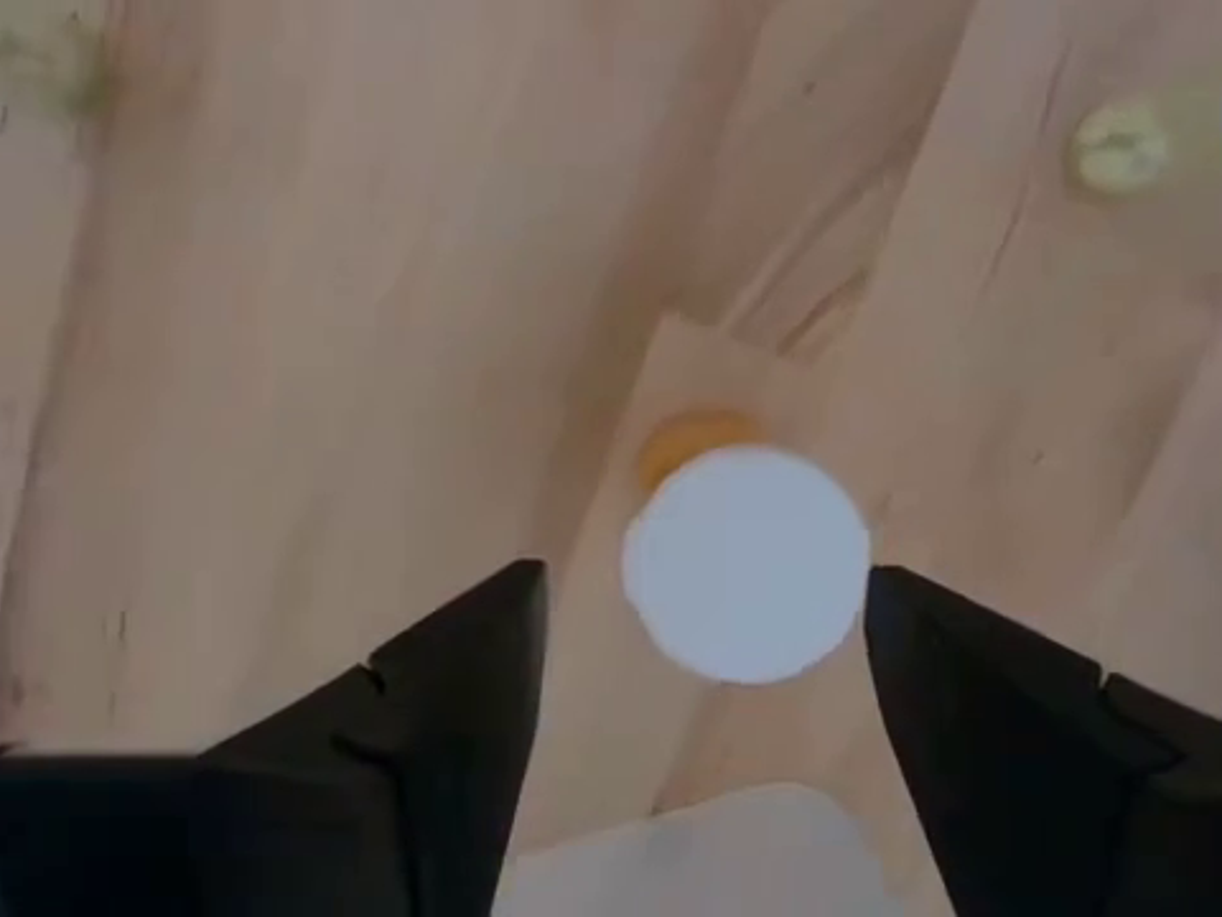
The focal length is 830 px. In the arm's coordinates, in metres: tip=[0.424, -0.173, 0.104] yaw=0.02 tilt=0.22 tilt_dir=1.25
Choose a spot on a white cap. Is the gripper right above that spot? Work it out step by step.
White cap: at (749, 538)
Going straight down, the gripper lands at: (683, 536)
Error right in the picture ≈ 0.012 m
Error up in the picture ≈ 0.000 m
Picture right, in the arm's axes = (cos(yaw), sin(yaw)) = (cos(0.02), sin(0.02)) = (1.000, 0.020)
Picture up, in the arm's axes = (-sin(yaw), cos(yaw)) = (-0.020, 1.000)
Move = error right × picture right + error up × picture up = 0.012 × (1.000, 0.020) + 0.000 × (-0.020, 1.000) = (0.012, 0.000) m
Target = tip + move = (0.424, -0.173) + (0.012, 0.000) = (0.436, -0.173) m
Length of the move = √(0.012² + 0.000²) = 0.012 m
Lined up (within 0.02 m)? 0.012 < 0.02, so yes
